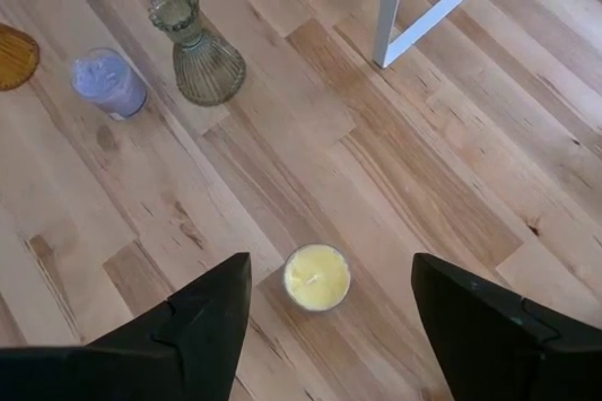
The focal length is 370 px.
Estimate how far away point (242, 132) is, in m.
0.344
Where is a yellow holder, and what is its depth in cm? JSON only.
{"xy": [316, 277], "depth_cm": 27.7}
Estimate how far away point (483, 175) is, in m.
0.319
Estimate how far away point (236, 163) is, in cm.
33.8
